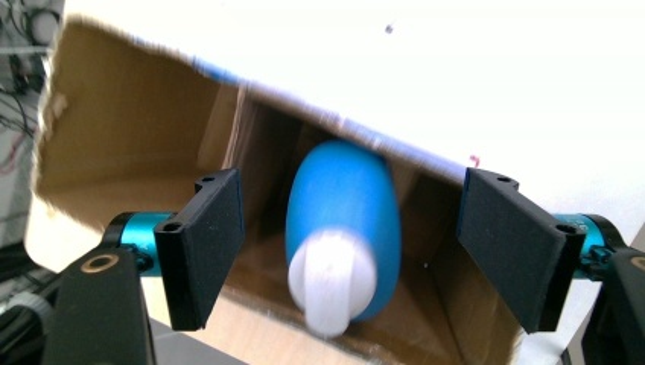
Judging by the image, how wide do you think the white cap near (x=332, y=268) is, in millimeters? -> 32 mm
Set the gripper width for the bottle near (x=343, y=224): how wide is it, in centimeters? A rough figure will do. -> 5 cm
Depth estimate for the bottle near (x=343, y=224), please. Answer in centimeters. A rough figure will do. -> 13 cm
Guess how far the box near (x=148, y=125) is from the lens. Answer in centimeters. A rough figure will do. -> 24 cm
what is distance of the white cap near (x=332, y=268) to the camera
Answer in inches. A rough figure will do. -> 4 in
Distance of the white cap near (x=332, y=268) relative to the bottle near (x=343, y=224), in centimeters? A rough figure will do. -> 2 cm
